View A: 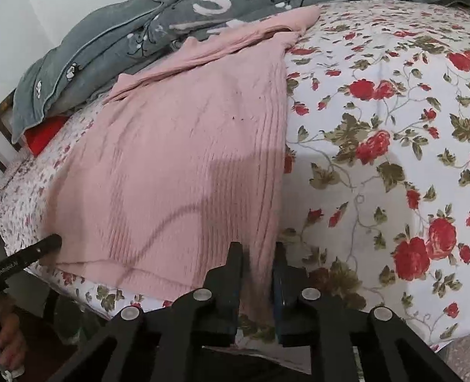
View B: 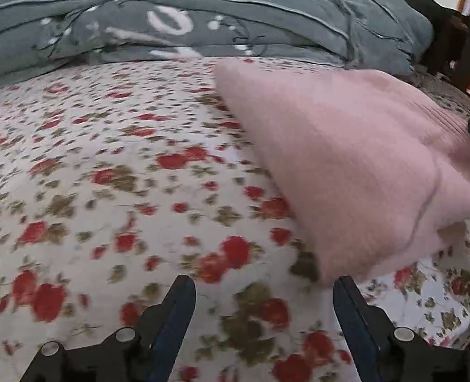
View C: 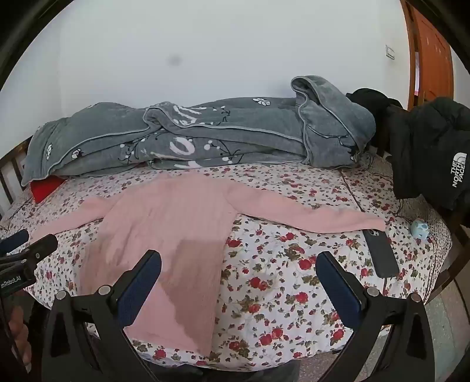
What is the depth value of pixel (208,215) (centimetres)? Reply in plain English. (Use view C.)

Pixel (208,215) sits about 40.8 cm away.

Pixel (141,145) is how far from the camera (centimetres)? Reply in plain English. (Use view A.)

I'd estimate 18.6 cm.

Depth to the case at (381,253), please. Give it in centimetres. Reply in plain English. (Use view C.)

Depth: 28.4 cm.

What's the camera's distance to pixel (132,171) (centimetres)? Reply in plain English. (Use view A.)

It's 17.4 cm away.

